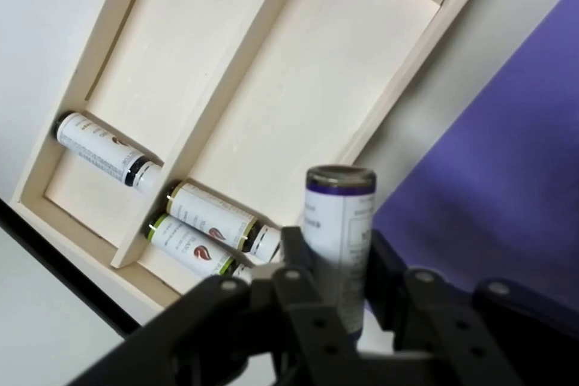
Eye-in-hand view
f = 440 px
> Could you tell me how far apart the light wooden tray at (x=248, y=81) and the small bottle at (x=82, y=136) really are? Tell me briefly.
I get 115 mm.
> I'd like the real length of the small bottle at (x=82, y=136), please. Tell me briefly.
I'd guess 80 mm.
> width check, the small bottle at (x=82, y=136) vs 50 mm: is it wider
no
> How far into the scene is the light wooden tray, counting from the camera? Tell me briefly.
284 mm.
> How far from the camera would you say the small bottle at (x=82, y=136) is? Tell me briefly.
Around 291 mm.
